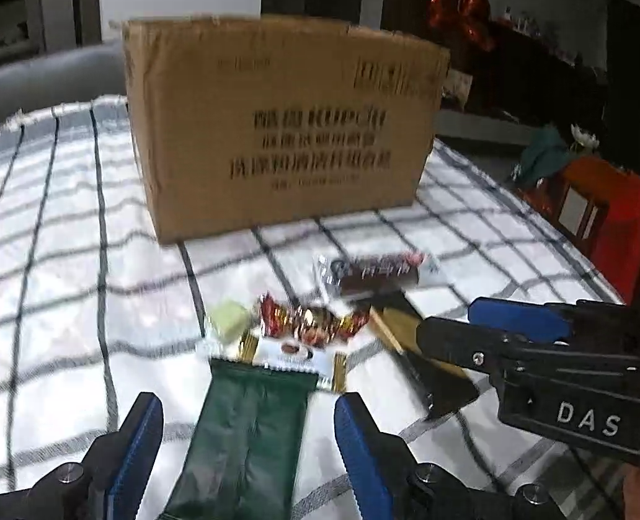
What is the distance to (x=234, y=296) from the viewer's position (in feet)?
0.744

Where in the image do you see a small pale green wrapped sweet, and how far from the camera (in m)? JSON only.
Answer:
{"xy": [229, 317], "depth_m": 0.202}

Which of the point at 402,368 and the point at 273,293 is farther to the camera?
the point at 273,293

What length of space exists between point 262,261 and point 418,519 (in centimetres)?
20.9

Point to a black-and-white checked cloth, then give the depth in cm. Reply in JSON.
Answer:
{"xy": [17, 266], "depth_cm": 21.5}

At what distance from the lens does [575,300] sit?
0.959ft

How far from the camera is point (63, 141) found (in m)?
0.405

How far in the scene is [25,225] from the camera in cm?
25.4

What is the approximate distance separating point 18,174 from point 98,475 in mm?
421

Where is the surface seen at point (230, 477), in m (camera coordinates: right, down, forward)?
(-0.034, 0.089, 0.135)

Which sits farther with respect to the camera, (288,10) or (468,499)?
(288,10)

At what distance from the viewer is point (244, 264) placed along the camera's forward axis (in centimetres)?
25.2

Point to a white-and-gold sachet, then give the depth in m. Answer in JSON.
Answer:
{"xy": [293, 362], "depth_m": 0.186}

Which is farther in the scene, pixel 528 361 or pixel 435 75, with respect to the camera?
pixel 435 75

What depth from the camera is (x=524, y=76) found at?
2681 mm

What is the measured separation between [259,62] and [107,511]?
0.225 metres

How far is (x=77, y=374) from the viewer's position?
163mm

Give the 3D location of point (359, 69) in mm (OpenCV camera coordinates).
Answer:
(31, -129, 237)

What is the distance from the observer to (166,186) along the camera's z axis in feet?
0.737

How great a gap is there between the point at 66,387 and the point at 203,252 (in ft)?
0.432

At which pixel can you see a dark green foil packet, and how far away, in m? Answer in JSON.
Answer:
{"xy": [247, 455], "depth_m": 0.144}
